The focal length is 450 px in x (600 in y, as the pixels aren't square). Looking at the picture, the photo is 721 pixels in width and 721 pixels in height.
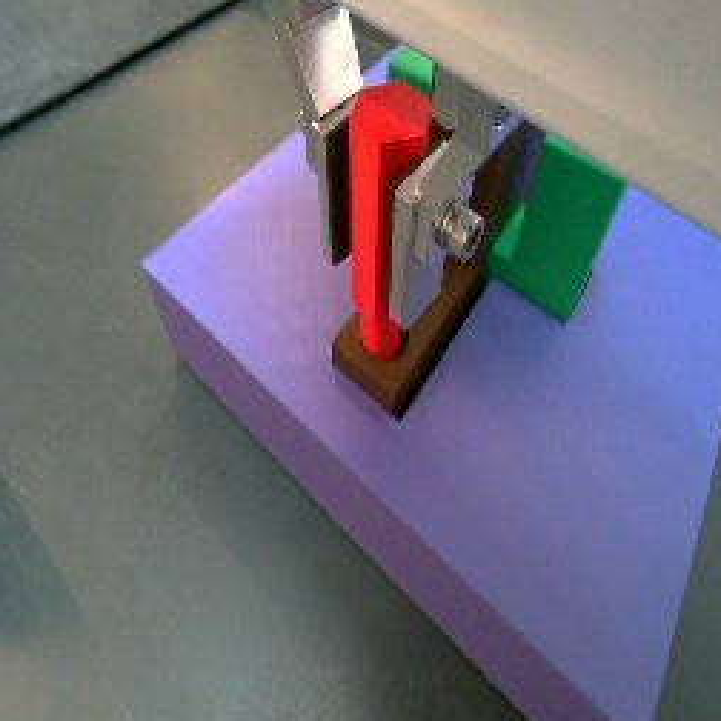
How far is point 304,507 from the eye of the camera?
0.688 feet

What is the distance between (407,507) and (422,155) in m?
0.086

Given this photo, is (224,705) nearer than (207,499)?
Yes

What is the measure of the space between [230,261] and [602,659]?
18.3 cm

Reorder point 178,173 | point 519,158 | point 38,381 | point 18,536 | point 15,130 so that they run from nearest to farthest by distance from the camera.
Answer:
point 519,158 < point 18,536 < point 38,381 < point 178,173 < point 15,130

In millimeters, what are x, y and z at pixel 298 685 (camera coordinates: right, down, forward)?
(-24, 97, 176)

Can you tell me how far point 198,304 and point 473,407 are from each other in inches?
4.76

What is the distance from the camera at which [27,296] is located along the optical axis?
0.877ft

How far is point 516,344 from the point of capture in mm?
188

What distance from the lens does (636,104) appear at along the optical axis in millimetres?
60

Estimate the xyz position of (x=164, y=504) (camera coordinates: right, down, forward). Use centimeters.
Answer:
(-9.3, 5.1, 20.9)

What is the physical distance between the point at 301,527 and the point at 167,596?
0.061m

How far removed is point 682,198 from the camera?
6.2cm

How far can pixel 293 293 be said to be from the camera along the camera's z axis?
199 millimetres

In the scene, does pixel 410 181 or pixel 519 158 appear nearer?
pixel 410 181

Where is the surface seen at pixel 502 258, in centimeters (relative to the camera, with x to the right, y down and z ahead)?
(6.3, -3.4, 19.8)

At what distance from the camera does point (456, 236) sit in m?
0.115

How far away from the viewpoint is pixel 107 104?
36.6 centimetres

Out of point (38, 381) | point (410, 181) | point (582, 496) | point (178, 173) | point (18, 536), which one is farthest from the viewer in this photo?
point (178, 173)

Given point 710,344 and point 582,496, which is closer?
point 582,496

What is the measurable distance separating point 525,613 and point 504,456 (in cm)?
4.1

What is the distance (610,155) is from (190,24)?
1.547ft

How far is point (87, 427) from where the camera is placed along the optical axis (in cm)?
22.7
